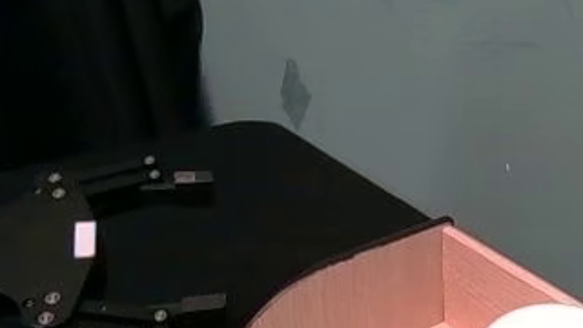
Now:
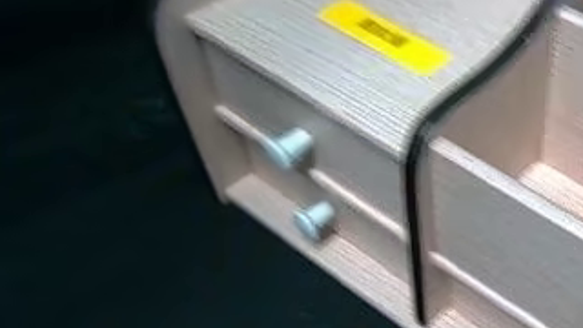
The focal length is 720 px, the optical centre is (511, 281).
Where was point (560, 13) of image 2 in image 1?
out of view
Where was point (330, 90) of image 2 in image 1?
out of view
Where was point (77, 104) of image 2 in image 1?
out of view
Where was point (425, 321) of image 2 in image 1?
out of view
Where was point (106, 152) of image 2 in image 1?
out of view
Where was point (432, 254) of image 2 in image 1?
out of view
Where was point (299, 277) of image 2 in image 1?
out of view
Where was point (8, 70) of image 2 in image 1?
out of view
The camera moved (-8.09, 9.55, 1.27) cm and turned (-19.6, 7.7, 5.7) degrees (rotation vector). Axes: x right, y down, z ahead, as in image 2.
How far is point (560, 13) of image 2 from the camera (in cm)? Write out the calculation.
In image 1: out of view, so can't triangulate
Estimated depth ≈ 21.2 cm
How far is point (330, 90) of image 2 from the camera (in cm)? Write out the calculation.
In image 1: out of view, so can't triangulate
Estimated depth ≈ 21.9 cm
